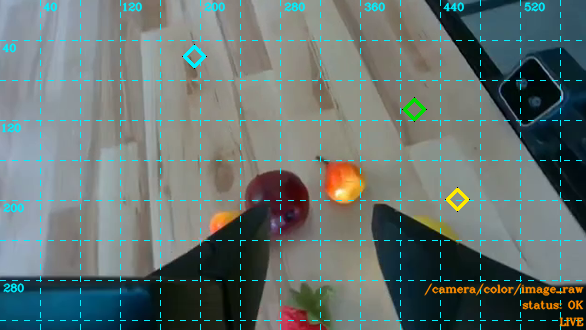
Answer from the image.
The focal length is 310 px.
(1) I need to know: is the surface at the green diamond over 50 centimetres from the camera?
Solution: No.
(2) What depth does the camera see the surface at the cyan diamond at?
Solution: Approximately 32.7 centimetres.
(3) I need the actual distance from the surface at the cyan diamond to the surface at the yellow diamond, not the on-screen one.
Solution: Approximately 28.9 centimetres.
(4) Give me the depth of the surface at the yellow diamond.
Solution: Approximately 23.8 centimetres.
